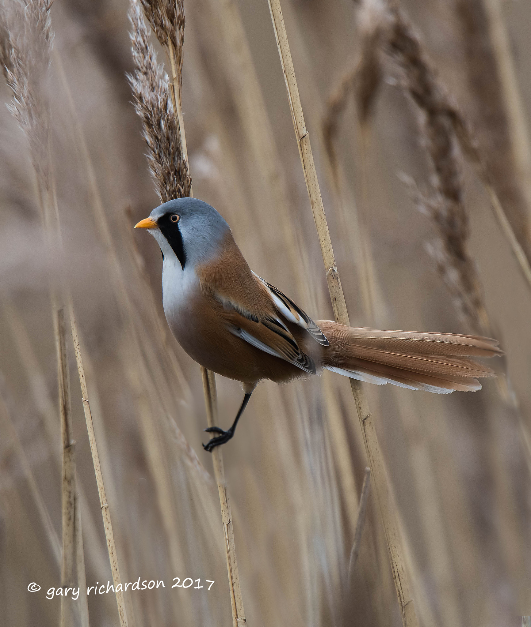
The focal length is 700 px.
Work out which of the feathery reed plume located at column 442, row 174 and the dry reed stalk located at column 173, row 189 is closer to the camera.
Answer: In this photo, of the feathery reed plume located at column 442, row 174 and the dry reed stalk located at column 173, row 189, the one closer to the camera is the dry reed stalk.
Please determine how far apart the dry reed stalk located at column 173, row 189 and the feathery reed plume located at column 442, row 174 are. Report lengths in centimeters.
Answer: The Euclidean distance from the dry reed stalk located at column 173, row 189 to the feathery reed plume located at column 442, row 174 measures 13.3 cm.
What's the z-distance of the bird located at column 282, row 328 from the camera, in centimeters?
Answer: From the lens, the bird located at column 282, row 328 is about 30.2 cm away.
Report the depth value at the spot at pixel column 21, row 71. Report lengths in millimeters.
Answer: Looking through the camera, the spot at pixel column 21, row 71 is about 269 mm away.
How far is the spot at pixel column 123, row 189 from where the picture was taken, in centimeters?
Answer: Looking through the camera, the spot at pixel column 123, row 189 is about 37.3 cm away.
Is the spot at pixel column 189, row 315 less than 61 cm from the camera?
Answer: Yes.
